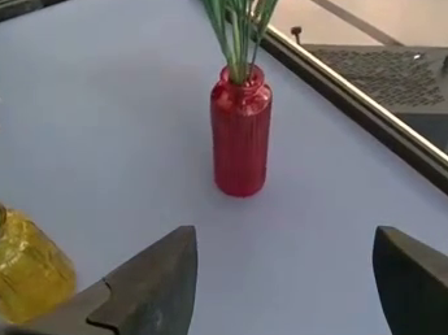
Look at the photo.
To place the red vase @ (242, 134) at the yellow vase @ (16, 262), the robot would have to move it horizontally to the left in the image.
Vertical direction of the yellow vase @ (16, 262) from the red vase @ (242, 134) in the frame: down
